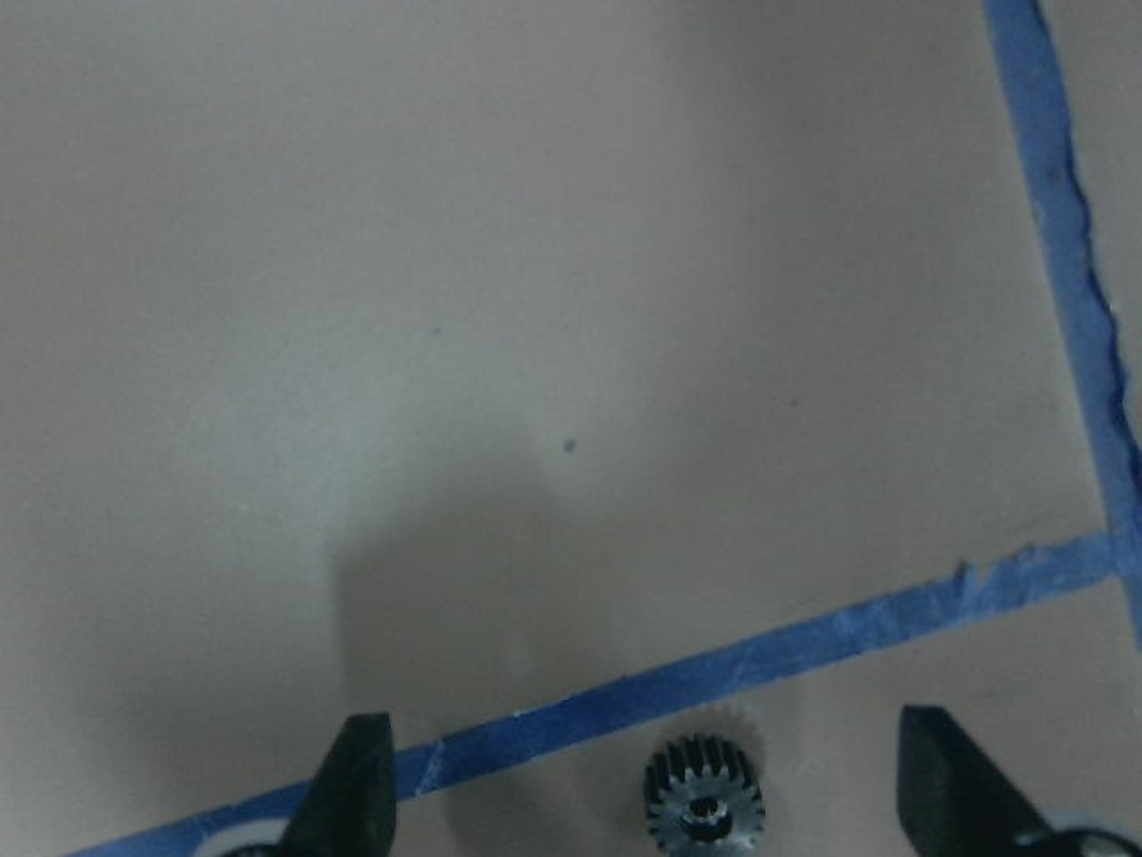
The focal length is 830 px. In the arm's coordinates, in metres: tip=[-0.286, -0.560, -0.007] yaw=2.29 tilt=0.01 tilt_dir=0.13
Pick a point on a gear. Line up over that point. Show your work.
Gear: pixel (700, 790)
Where the gripper would land: (639, 728)
Gap right in the picture ≈ 0.011 m
Gap up in the picture ≈ -0.008 m
Picture right, in the arm's axes = (cos(yaw), sin(yaw)) = (cos(2.29), sin(2.29)) = (-0.659, 0.752)
Picture up, in the arm's axes = (-sin(yaw), cos(yaw)) = (-0.752, -0.659)
Move = gap right × picture right + gap up × picture up = 0.011 × (-0.659, 0.752) + (-0.008) × (-0.752, -0.659) = (-0.001, 0.014) m
New position = tip + move = (-0.286, -0.560) + (-0.001, 0.014) = (-0.287, -0.546) m
Distance to move = √((-0.001)² + 0.014²) = 0.014 m
Lined up already (within 0.02 m)? 0.014 < 0.02, so yes
